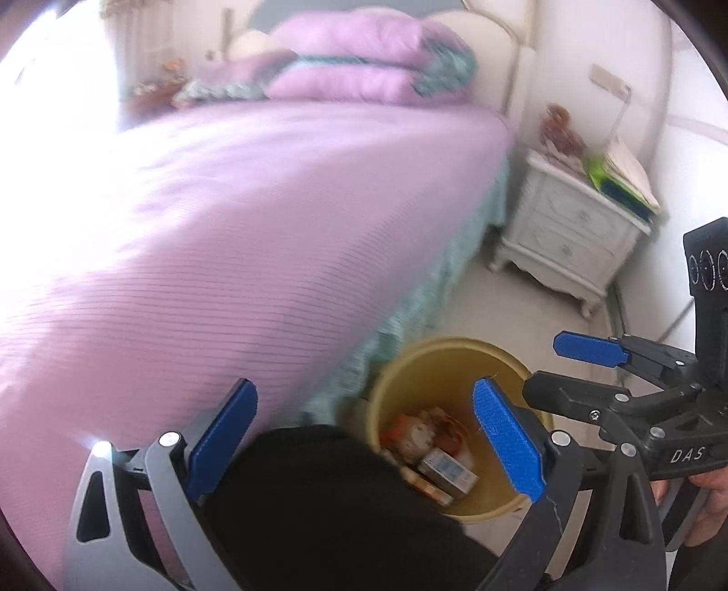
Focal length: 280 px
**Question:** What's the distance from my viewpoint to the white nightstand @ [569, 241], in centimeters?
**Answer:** ~77.9 centimeters

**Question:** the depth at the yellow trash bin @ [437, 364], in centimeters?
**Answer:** ~44.7 centimeters

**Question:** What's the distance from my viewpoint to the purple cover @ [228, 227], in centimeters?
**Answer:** ~17.2 centimeters

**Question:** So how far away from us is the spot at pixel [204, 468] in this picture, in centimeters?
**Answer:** ~6.2 centimeters

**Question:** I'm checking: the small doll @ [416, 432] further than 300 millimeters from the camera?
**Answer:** yes

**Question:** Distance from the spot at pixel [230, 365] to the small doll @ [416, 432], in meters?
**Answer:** ~0.502 meters

